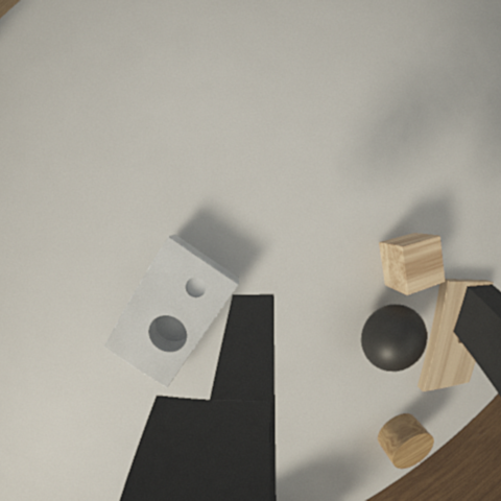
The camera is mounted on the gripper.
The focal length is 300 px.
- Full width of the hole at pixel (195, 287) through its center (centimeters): 1.1
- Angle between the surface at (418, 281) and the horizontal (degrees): 0
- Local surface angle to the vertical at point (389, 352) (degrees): 54
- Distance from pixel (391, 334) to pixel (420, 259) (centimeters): 4.3
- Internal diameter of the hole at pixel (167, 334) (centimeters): 2.1
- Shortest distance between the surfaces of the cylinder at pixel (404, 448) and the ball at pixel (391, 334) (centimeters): 6.1
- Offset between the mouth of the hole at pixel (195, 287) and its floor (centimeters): 0.3
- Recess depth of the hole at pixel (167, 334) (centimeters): 1.5
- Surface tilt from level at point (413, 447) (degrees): 0
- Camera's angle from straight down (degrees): 7
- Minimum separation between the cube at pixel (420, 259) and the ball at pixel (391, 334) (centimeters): 0.8
